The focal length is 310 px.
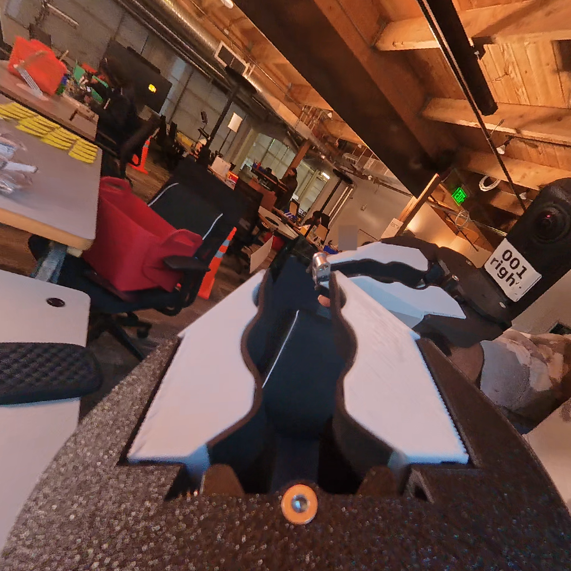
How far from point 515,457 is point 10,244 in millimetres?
2538

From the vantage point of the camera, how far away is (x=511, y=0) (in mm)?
2652

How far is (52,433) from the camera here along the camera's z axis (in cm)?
47.7

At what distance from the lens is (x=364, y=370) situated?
8.1cm

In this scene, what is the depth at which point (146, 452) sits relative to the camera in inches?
2.50

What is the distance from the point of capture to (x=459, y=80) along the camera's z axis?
319.8 centimetres

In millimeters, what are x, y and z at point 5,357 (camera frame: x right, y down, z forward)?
(-449, 122, 528)

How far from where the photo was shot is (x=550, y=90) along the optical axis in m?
3.15

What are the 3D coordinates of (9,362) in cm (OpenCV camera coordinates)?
(-44.0, 12.8, 52.2)

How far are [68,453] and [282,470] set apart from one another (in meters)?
1.02

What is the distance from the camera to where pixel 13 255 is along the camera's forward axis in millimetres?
1899

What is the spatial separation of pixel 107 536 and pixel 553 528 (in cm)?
7.5

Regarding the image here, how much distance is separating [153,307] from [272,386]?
2.212 feet

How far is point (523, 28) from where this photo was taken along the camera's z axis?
2.48 m

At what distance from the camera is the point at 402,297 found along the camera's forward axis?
0.18m

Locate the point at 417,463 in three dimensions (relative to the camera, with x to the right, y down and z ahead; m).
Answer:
(0.027, 0.036, 0.058)
